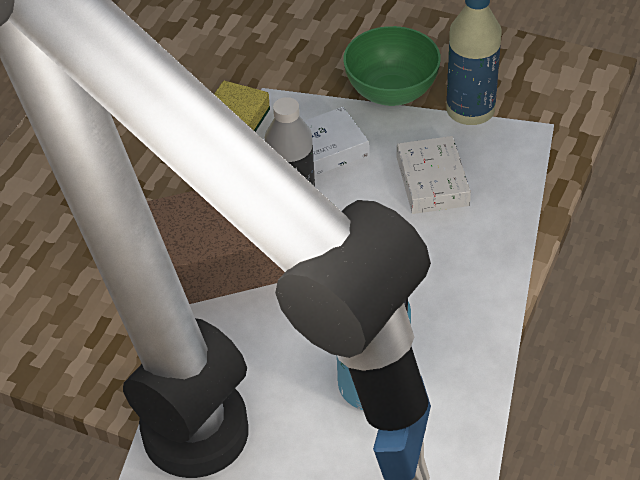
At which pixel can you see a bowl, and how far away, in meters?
(392,64), 1.827 meters

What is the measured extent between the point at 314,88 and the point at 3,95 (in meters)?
1.453

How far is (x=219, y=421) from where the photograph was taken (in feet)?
4.656

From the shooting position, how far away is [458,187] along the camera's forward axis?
5.412 ft

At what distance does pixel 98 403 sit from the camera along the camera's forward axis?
1494 mm

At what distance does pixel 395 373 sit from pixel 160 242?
27.8 centimetres

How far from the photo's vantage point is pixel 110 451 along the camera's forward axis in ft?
8.003

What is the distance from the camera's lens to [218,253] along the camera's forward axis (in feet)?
5.033

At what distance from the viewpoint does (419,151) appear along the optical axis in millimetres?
1693

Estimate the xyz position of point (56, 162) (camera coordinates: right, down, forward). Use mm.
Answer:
(-228, -67, 1166)

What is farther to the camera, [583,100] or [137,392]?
[583,100]

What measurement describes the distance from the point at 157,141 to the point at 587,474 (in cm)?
152.4

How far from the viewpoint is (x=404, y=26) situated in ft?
6.218

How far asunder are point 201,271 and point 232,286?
51 millimetres

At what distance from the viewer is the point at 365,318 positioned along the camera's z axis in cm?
104.1

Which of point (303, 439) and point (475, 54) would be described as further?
point (475, 54)

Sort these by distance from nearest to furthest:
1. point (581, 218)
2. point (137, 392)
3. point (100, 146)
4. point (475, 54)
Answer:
point (100, 146), point (137, 392), point (475, 54), point (581, 218)

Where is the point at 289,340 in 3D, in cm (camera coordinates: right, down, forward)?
(-3.5, 11.5, 153.9)
